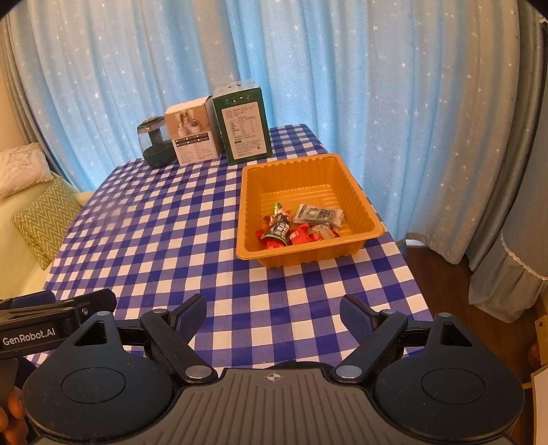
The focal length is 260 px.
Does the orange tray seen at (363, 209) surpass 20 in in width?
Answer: No.
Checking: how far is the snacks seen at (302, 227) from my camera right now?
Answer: 45.1 cm.
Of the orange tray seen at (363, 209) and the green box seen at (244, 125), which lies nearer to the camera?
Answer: The orange tray.
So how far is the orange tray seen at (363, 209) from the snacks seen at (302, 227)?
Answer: 11.3 cm.
